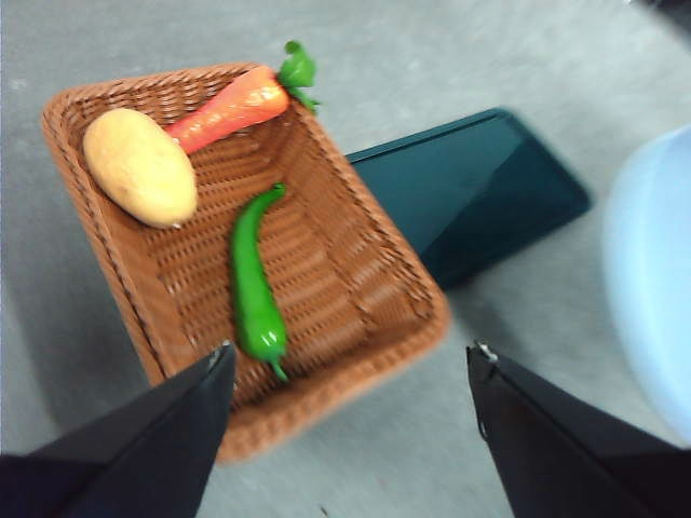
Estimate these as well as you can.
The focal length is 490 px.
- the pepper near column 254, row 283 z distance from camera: 346mm
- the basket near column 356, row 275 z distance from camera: 391mm
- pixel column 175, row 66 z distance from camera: 497mm
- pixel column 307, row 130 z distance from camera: 414mm
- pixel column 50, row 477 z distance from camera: 62mm
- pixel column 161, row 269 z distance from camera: 362mm
